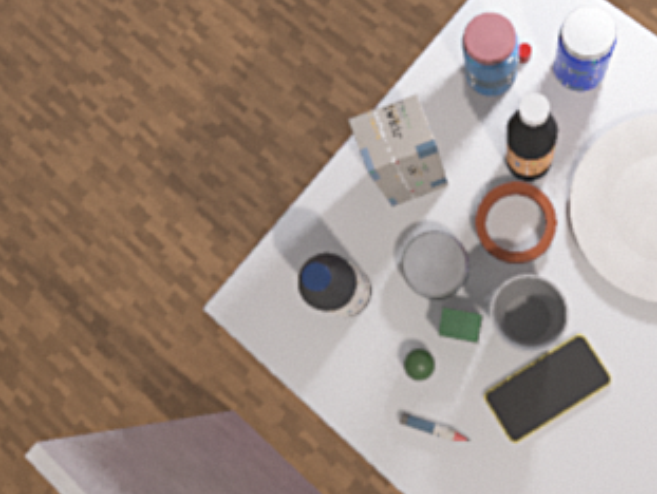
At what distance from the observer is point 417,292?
3.504ft

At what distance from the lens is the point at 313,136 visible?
1820 millimetres

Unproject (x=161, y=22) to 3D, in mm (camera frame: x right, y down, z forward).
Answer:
(-371, -505, 1928)

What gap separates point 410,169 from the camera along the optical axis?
3.178 feet

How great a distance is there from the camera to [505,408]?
105.1 centimetres

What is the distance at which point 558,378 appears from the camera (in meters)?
1.043

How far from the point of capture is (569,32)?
975 mm

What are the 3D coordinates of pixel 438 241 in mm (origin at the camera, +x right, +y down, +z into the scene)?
(138, -7, 1068)

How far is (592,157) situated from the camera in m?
1.061

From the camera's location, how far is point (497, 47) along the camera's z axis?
987 millimetres

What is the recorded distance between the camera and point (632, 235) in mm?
1050

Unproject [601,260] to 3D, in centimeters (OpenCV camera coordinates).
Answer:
(33.8, 1.7, 104.3)
